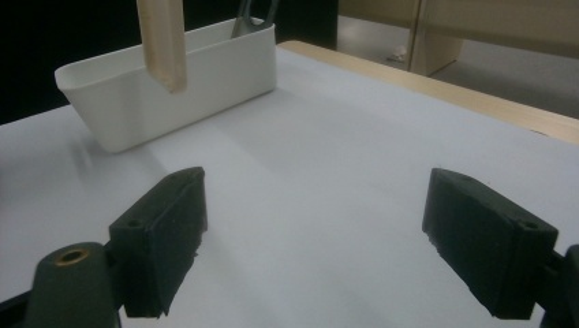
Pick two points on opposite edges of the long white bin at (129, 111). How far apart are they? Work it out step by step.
Real size: about 25.7 cm
Edge pixels: (78, 112), (275, 58)
Apparent size = sqrt((275 - 78)^2 + (112 - 58)^2) = 204 px
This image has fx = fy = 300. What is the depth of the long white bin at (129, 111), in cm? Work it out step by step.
Depth = focal length * real size / apparent size = 300 * 25.7 / 204 = 37.8 cm
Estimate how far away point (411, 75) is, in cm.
51.7
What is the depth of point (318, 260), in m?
0.235
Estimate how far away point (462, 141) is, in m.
0.330
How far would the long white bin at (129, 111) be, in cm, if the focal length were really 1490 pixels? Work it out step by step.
Depth = focal length * real size / apparent size = 1490 * 25.7 / 204 = 187.7 cm
